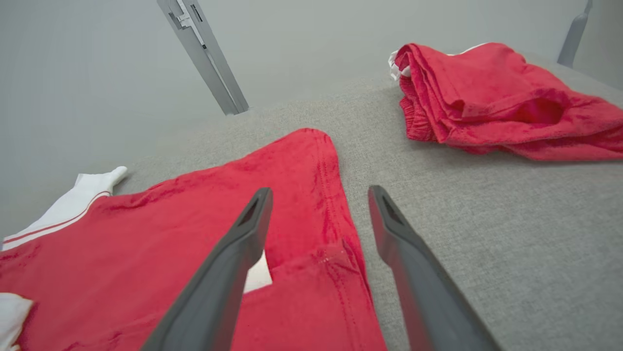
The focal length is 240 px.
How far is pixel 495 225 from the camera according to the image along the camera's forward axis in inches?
6.34

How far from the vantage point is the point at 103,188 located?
0.993 feet

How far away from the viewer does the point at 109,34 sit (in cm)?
52.4

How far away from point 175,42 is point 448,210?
66.0 cm

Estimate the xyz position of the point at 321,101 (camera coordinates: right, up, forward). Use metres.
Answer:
(0.013, 0.102, 0.337)

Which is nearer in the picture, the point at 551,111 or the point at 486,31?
the point at 551,111

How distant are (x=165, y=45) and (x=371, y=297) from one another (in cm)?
67.8

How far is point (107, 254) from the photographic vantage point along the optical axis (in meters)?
0.23

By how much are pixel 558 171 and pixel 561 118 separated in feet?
0.13

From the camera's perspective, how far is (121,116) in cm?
65.7

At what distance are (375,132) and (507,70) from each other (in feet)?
0.46

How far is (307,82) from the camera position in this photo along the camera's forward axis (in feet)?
2.15

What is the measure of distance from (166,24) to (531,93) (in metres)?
0.67

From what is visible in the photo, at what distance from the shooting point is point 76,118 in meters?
0.64

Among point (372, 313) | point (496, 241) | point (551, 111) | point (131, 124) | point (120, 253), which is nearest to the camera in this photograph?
point (372, 313)

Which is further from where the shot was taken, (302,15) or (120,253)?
(302,15)

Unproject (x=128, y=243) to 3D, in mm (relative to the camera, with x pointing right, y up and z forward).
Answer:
(-182, -68, 231)

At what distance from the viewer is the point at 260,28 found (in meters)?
0.56

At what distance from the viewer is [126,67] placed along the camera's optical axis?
0.57 m

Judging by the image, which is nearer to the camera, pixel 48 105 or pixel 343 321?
pixel 343 321

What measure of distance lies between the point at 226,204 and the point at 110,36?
0.59 metres

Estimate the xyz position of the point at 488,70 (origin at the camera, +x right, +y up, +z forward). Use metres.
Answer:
(0.161, 0.094, 0.215)

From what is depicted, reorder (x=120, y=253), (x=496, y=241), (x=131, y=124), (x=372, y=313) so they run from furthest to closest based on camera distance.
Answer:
(x=131, y=124), (x=120, y=253), (x=496, y=241), (x=372, y=313)
